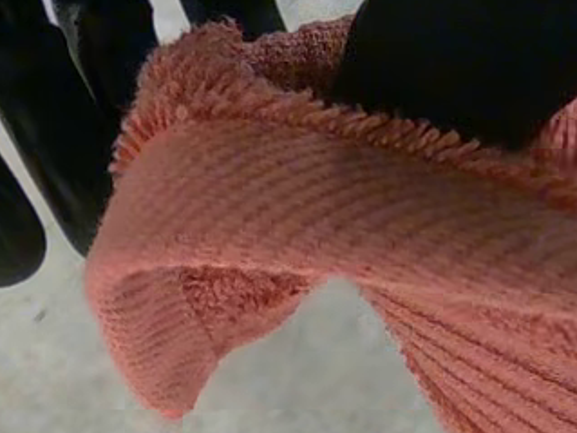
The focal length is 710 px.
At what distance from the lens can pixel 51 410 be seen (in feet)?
2.061

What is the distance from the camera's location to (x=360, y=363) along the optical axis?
28.57 inches

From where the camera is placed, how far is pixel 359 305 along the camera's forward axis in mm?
742

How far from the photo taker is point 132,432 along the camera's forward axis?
2.113ft

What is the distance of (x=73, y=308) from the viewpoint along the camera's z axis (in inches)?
25.94

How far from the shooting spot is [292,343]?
2.334 feet

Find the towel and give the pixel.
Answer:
(472, 301)

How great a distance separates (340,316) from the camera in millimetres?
733

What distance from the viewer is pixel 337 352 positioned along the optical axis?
2.368 feet
